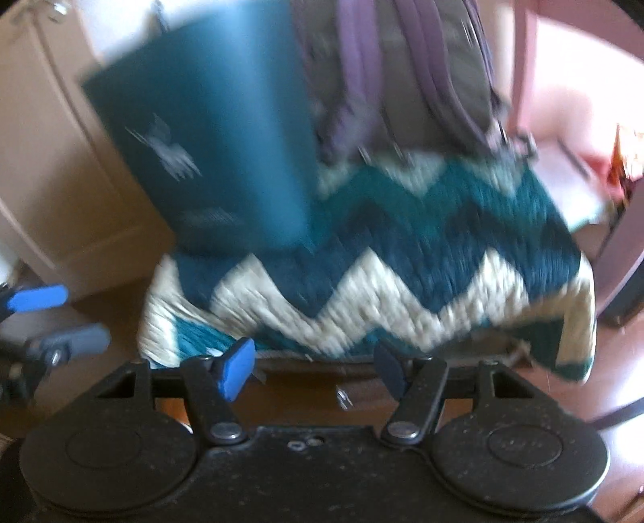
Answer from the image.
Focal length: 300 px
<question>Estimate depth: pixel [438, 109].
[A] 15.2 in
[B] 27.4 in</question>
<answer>A</answer>
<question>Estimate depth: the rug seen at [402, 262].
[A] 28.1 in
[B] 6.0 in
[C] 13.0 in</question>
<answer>C</answer>
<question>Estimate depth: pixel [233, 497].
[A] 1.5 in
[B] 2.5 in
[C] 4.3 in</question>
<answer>A</answer>
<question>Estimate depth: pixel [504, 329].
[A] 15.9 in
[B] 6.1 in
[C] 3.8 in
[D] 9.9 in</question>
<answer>A</answer>
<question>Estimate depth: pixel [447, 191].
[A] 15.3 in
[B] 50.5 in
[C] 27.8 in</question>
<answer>A</answer>
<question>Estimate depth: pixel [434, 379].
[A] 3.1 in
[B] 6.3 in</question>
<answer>A</answer>
